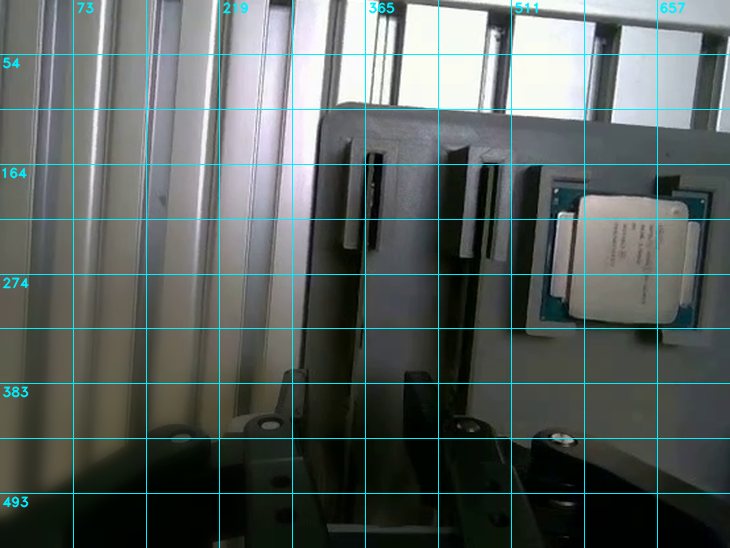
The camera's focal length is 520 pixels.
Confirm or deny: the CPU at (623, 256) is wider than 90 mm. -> Nope
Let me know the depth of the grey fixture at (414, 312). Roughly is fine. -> 184 mm
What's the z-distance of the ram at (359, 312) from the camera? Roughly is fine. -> 177 mm
